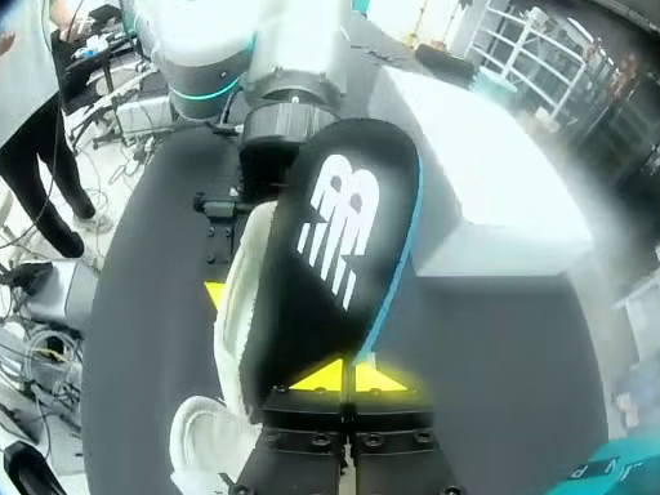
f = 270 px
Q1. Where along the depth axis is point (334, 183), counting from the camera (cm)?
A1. Roughly 10.2 cm

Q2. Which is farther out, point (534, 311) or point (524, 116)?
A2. Point (524, 116)

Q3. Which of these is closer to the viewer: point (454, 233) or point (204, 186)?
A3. Point (454, 233)

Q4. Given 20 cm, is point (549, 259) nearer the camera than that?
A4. No

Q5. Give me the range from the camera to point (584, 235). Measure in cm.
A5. Roughly 26.4 cm

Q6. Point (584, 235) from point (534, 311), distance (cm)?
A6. Roughly 14.1 cm

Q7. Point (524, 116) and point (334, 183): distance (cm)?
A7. Roughly 323.4 cm

